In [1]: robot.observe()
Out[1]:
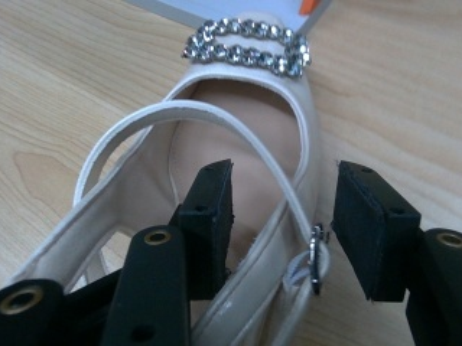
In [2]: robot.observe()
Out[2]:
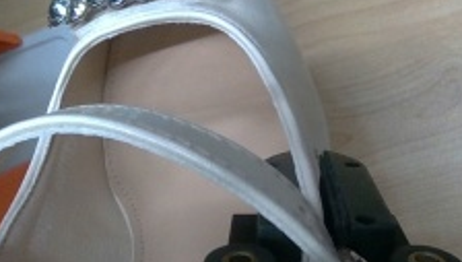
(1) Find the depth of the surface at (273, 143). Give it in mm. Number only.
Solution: 163
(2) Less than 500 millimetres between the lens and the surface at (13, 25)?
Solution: yes
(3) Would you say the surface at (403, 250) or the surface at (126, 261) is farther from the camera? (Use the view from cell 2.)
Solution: surface at (126, 261)
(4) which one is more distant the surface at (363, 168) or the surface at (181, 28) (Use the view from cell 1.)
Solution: surface at (181, 28)
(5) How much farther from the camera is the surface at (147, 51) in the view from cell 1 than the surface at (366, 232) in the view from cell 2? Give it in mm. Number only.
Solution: 135
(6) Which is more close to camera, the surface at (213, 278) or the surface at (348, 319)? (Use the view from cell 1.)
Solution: surface at (213, 278)
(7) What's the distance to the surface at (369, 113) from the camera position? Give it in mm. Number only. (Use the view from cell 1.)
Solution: 170
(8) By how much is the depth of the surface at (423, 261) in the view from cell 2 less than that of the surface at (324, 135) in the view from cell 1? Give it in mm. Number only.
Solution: 97
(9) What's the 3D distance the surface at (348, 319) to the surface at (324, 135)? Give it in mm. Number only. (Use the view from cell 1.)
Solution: 92
